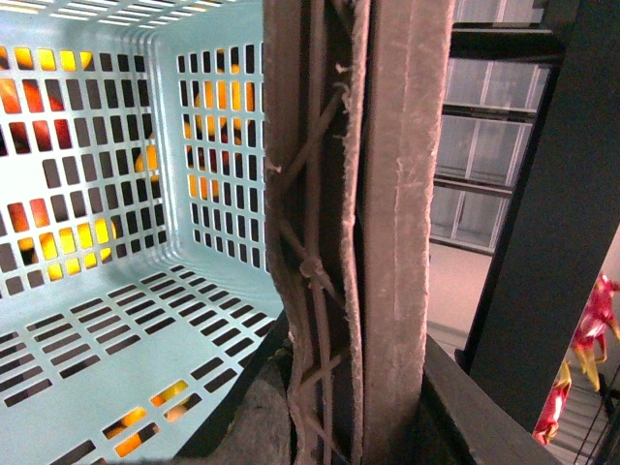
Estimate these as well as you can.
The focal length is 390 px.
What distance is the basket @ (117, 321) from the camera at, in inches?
Estimated at 12.3in.
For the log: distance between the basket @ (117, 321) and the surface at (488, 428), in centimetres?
About 31.3cm.
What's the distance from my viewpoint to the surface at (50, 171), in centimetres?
It's 29.4cm away.
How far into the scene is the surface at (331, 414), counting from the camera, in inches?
3.0in.
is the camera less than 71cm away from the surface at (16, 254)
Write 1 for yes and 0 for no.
1
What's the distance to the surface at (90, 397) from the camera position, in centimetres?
Around 24.8cm.
